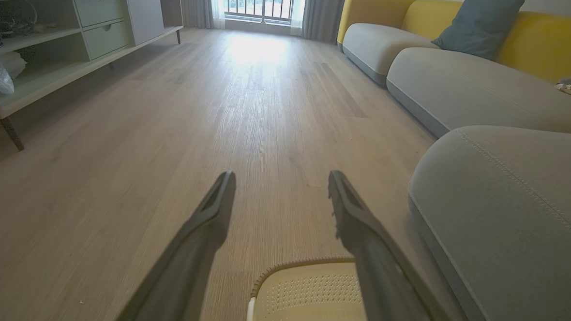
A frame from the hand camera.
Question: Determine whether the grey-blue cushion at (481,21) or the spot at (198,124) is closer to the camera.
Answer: the spot at (198,124)

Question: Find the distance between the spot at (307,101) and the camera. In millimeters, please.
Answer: approx. 1415 mm

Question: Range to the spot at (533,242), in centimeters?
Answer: approx. 35.6 cm

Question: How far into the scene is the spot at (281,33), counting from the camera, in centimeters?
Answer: approx. 320.5 cm

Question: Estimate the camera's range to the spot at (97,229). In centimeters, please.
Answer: approx. 62.9 cm

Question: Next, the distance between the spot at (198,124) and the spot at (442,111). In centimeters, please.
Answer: approx. 115.3 cm

